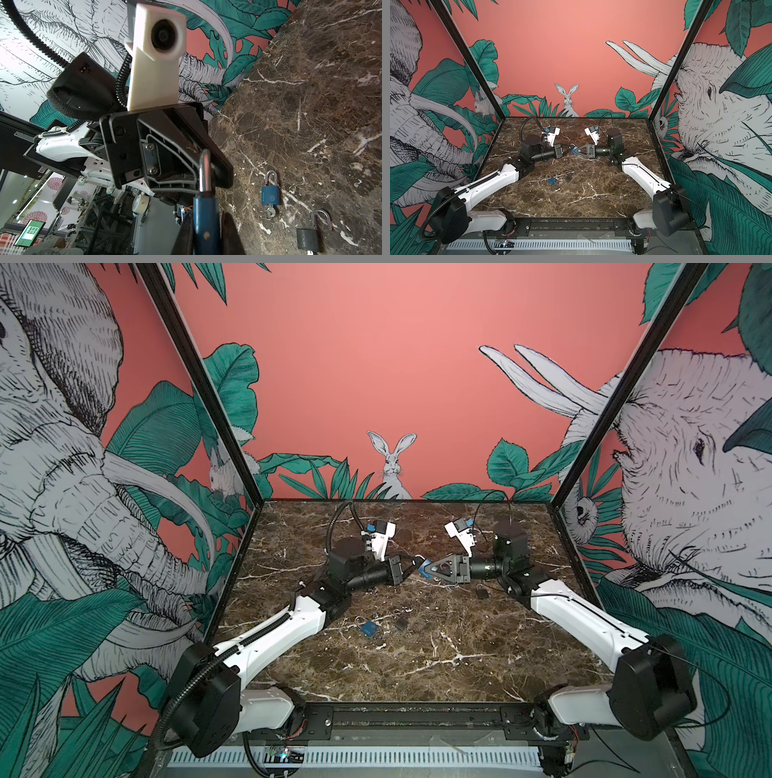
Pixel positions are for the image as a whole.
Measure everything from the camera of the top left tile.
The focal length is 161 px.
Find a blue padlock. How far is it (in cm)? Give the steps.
Pixel: (205, 219)
Edges: (193, 208), (218, 208)
Size in pixels = 218 - 193 = 25 px
True size ≈ 1.2 cm
Depth = focal length × true size / size in pixels = 161 × 1.2 / 25 = 7.7 cm
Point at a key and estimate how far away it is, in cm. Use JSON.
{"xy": [268, 213], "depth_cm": 32.6}
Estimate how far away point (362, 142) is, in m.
0.264
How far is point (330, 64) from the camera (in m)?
0.373
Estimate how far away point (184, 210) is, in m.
0.546
